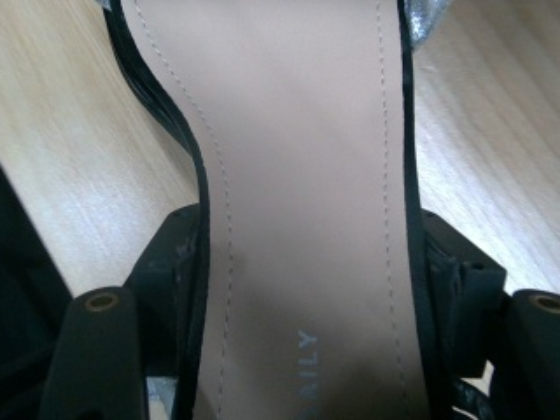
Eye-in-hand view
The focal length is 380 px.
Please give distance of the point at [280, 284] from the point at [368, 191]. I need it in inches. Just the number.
1.1
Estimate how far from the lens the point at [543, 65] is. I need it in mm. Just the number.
143
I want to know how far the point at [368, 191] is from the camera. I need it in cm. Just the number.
8.6
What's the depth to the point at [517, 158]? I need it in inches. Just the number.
5.7
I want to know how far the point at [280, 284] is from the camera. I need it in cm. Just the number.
8.0
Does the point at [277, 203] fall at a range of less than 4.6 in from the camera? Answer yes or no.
yes
